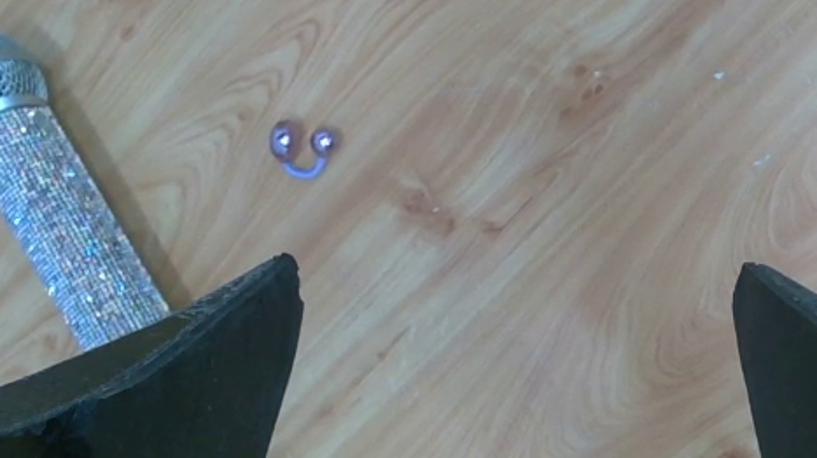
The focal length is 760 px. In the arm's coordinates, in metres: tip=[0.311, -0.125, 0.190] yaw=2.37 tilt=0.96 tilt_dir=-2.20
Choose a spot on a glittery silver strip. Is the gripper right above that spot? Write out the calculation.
Glittery silver strip: at (23, 156)
Spot straight below the gripper: (601, 256)
Offset right in the image: about -0.248 m
Offset up in the image: about 0.040 m
Image right, in the arm's axes = (cos(yaw), sin(yaw)) = (cos(2.37), sin(2.37)) = (-0.717, 0.697)
Image up, in the arm's axes = (-sin(yaw), cos(yaw)) = (-0.697, -0.717)
Move = offset right * image right + offset up * image up = -0.248 * (-0.717, 0.697) + 0.040 * (-0.697, -0.717) = (0.150, -0.202) m
Target = tip + move = (0.311, -0.125) + (0.150, -0.202) = (0.461, -0.327) m
Length of the move = sqrt(0.150^2 + (-0.202)^2) = 0.252 m
Lined up (within 0.02 m)? 0.252 >= 0.02, so no
